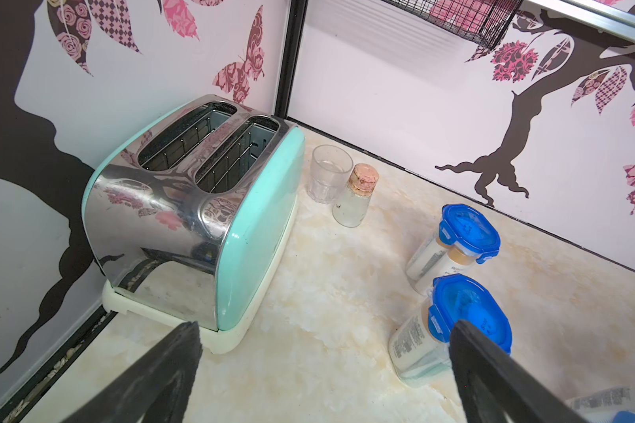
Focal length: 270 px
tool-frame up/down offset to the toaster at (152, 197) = 2.9 cm down
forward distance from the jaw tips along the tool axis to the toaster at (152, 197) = 15.0 cm
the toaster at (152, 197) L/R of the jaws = left
